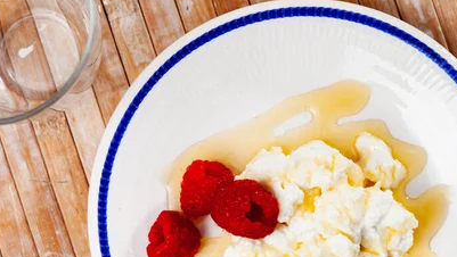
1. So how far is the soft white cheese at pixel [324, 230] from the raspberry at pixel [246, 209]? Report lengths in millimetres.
Roughly 42 mm.
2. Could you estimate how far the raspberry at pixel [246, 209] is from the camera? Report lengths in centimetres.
Roughly 49.3 cm.
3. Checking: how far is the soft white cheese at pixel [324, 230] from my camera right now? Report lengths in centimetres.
Roughly 50.5 cm.
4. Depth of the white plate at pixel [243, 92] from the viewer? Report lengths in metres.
Roughly 0.524 m.
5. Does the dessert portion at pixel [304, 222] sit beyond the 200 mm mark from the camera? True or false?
True.
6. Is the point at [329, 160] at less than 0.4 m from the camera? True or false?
False.
